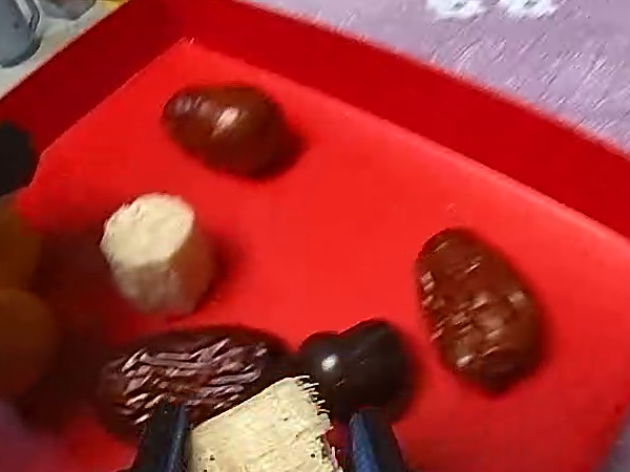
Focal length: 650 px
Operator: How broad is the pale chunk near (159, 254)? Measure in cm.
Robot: 3.0 centimetres
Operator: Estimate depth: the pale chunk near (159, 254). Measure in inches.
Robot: 6.7 inches
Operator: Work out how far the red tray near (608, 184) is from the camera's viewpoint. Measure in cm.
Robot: 16.2 centimetres
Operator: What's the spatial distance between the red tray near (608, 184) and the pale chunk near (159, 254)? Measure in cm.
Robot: 12.7 centimetres
